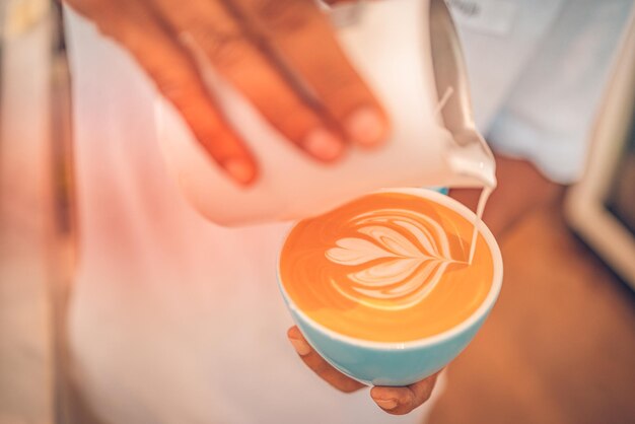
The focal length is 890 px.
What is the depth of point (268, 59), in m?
0.38
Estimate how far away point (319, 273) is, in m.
0.46
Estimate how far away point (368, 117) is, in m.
0.36
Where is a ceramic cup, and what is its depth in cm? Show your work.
Location: (402, 353)
Opposite edges: (339, 369), (501, 262)
Size in pixels = √((501 - 339)² + (369 - 262)²) = 194 px
True size ≈ 9.2 cm
Depth = focal length · true size / size in pixels = 890 · 9.2 / 194 = 42.2 cm
